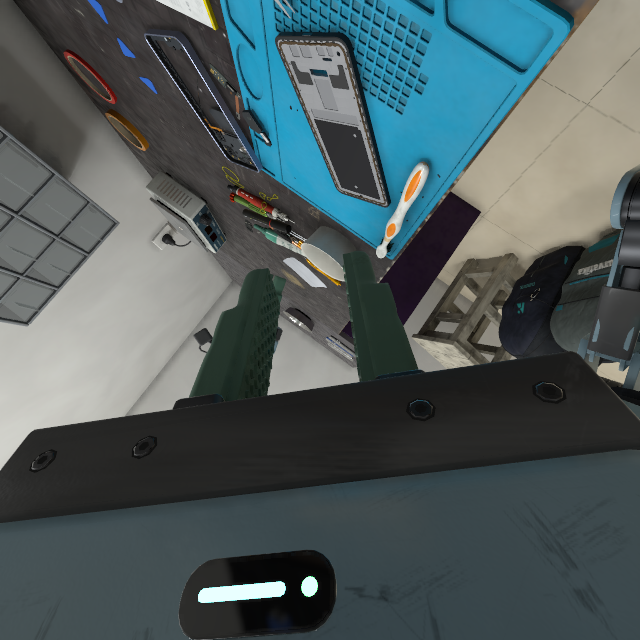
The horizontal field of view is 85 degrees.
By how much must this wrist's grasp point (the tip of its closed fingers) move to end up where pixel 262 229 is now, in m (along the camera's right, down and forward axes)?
(-0.112, -0.166, 0.550)

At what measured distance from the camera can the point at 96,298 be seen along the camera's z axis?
3.783ft

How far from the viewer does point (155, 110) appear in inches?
22.17

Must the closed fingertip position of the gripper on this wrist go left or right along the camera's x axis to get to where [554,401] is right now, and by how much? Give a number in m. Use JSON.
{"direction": "right", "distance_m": 0.042}

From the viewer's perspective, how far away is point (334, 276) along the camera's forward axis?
1.935 feet

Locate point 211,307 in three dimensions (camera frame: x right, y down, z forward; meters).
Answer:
(-0.662, -0.076, 2.119)

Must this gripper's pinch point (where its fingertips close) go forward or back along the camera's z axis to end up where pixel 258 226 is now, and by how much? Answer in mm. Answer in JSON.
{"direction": "forward", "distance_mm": 553}

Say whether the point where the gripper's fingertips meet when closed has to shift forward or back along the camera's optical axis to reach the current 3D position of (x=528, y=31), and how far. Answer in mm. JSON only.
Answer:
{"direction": "forward", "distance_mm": 19}

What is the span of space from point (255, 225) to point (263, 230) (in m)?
0.021

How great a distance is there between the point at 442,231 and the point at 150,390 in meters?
1.787

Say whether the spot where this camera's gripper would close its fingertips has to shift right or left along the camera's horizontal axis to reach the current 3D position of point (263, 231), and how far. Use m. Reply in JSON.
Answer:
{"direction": "left", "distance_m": 0.110}

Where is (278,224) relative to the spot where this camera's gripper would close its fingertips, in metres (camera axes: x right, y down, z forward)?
(-0.071, -0.157, 0.483)

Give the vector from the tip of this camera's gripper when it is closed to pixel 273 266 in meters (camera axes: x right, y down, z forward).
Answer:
(-0.133, -0.141, 0.874)

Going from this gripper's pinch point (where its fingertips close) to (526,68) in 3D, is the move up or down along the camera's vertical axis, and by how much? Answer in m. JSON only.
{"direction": "up", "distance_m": 0.116}

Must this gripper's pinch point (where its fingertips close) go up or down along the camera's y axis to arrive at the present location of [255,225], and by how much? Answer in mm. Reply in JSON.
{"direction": "up", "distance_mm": 175}

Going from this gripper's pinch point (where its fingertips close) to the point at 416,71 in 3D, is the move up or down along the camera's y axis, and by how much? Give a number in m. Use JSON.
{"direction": "up", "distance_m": 0.143}

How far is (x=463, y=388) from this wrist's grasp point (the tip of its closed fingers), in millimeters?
100

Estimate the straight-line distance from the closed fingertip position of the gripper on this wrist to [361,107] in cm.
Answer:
19.5

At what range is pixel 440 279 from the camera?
2.199 m
